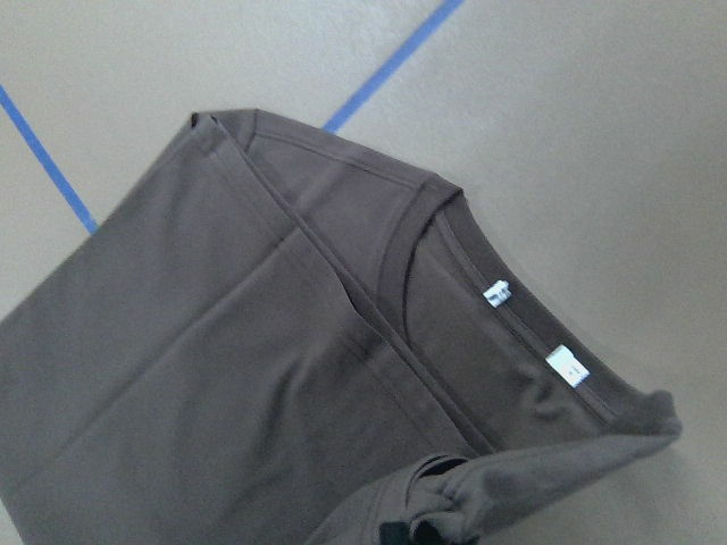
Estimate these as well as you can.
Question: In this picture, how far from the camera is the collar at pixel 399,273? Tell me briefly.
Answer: 32.4 cm or so.

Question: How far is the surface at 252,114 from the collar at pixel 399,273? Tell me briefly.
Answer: Somewhere around 15.4 cm.

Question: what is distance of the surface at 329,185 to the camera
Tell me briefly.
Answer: Approximately 34.3 cm.

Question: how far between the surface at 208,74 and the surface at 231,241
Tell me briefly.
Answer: About 12.7 cm apart.

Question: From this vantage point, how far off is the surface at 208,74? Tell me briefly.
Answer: Estimated at 38.2 cm.

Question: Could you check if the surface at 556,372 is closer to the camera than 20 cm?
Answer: No.

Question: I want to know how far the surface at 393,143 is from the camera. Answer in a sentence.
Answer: The surface at 393,143 sits about 33.7 cm away.

